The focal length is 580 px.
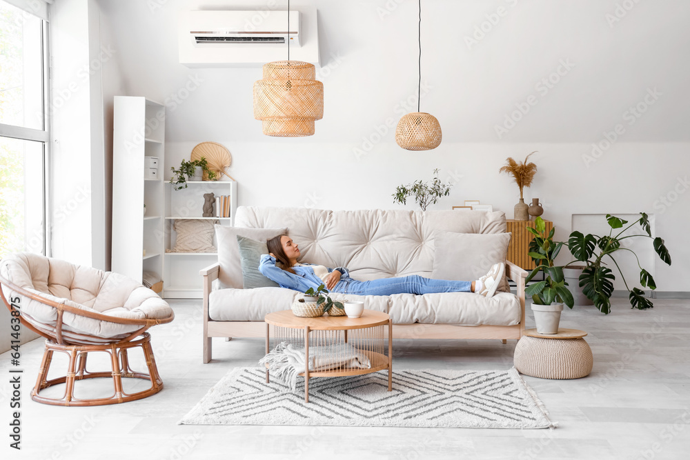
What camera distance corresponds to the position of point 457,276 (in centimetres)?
388

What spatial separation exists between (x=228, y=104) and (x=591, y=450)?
15.0 feet

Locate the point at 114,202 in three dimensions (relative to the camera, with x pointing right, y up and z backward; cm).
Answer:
(-207, 25, -525)

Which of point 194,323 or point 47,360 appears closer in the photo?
point 47,360

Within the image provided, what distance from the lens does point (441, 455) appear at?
227cm

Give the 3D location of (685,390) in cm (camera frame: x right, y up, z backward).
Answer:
(179, -84, -307)

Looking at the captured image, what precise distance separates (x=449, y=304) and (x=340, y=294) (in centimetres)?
65

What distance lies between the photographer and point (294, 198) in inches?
242

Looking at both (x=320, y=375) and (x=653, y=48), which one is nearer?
(x=320, y=375)

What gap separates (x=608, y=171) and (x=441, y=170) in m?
1.73

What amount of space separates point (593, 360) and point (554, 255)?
5.36 feet

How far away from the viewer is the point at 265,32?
489cm

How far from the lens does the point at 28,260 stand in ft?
9.81

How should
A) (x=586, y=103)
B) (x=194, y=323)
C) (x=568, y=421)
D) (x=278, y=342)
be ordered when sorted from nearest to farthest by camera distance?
(x=568, y=421)
(x=278, y=342)
(x=194, y=323)
(x=586, y=103)

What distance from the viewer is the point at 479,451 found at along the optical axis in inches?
90.7

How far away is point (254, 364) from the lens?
3.58 m

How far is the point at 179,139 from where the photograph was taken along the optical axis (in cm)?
610

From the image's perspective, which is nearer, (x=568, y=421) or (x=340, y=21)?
(x=568, y=421)

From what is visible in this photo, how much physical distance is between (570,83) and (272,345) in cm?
371

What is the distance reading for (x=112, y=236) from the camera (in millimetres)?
5285

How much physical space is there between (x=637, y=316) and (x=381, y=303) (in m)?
2.88

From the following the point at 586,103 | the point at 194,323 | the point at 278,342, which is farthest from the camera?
the point at 586,103

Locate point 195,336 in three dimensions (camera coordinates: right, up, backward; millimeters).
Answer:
(-1108, -788, -4336)
